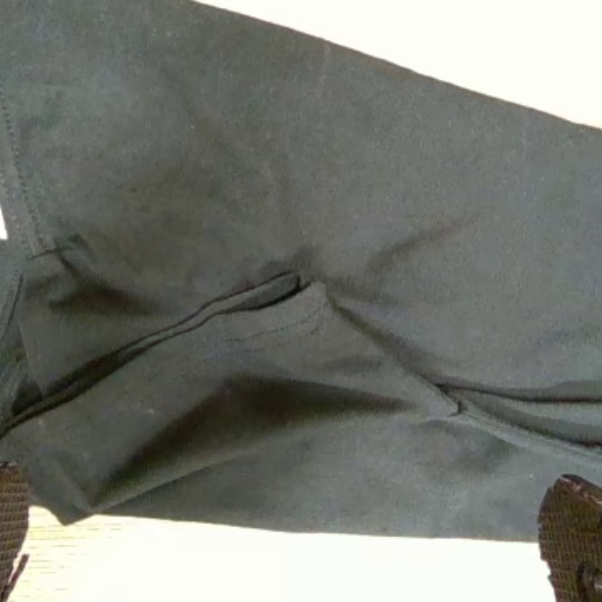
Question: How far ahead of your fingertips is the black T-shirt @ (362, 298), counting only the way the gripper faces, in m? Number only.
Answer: 0.151

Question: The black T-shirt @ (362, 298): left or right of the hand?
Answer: right

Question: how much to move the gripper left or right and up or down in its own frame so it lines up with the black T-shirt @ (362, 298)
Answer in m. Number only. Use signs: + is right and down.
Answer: 0.034, 0.035

